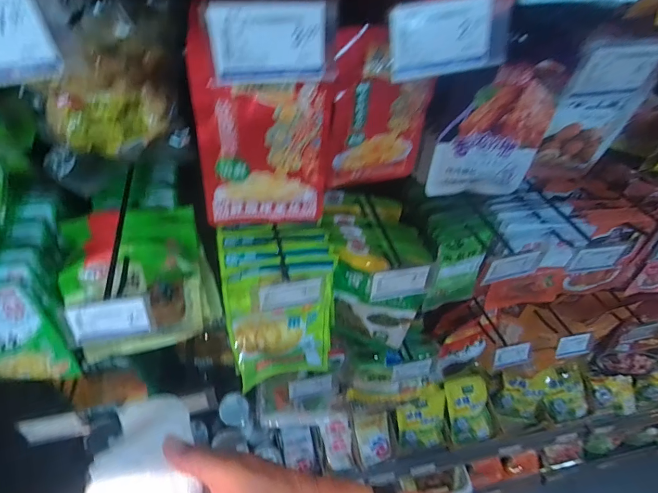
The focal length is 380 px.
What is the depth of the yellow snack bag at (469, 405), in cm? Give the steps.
Edge pixels: (463, 375), (473, 442)
Actual size ≈ 17.0 cm
Size in the image = √((473 − 463)² + (442 − 375)²) = 68 px
Distance = focal length × actual size ÷ size in the image = 380 × 17.0 ÷ 68 = 95.0 cm
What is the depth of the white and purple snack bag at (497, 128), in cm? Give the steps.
Edge pixels: (426, 194), (565, 67)
Actual size ≈ 21.5 cm
Size in the image = √((565 − 426)² + (194 − 67)²) = 188 px
Distance = focal length × actual size ÷ size in the image = 380 × 21.5 ÷ 188 = 43.5 cm
